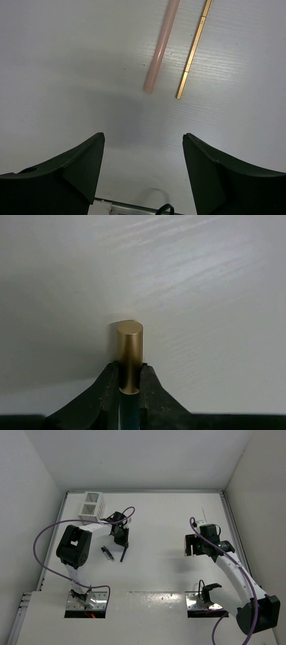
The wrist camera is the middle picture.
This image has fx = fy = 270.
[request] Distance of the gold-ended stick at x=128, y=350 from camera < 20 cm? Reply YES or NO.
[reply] YES.
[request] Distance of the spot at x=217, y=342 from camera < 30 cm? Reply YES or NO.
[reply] YES.
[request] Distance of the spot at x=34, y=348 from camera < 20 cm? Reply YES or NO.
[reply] YES.
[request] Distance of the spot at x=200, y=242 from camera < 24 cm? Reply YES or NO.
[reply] YES.
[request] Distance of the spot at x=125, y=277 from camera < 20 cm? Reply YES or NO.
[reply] YES.
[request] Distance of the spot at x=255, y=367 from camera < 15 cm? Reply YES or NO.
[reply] NO.
